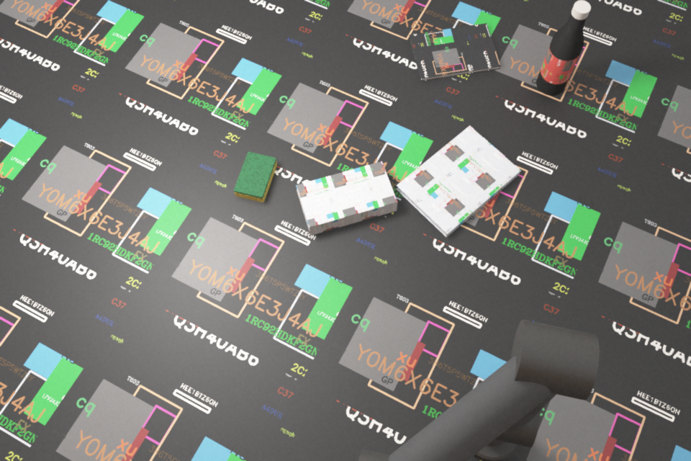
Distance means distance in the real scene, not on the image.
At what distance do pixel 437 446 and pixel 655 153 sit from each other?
88.5 cm

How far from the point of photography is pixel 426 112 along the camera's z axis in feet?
4.79

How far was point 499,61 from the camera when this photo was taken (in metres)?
1.50

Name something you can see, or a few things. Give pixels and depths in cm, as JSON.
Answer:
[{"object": "bottle", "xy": [563, 52], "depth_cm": 134.7}, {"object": "box", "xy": [346, 198], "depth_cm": 133.9}]

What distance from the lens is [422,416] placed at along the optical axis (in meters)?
1.21

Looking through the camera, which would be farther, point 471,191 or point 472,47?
point 472,47

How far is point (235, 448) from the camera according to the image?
119.3cm

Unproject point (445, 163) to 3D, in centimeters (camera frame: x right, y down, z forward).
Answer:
(19.7, -13.2, 139.2)

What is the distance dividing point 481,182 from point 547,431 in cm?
47.3

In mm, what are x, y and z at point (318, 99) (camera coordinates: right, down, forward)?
(-56, -274, 1479)

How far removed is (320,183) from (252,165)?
0.14 metres

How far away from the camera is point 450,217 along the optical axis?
1.34m

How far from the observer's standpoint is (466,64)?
1497mm

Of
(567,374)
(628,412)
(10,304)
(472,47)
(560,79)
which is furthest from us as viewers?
(472,47)

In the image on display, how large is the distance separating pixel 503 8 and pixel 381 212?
1.898 feet

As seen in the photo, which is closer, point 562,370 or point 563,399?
point 562,370

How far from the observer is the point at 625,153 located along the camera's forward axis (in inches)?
55.64

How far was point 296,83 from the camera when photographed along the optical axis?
4.909ft
